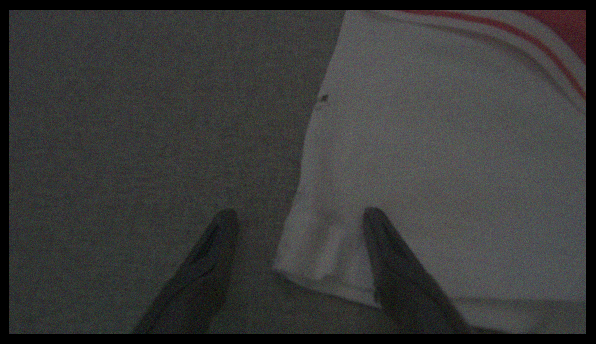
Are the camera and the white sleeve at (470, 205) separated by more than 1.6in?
Yep.
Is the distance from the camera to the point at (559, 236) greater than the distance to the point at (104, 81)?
Nope.
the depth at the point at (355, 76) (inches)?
4.9
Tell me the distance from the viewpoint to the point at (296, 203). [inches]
3.9
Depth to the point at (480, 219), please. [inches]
3.8
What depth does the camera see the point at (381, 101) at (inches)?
4.7
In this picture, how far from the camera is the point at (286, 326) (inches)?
3.4
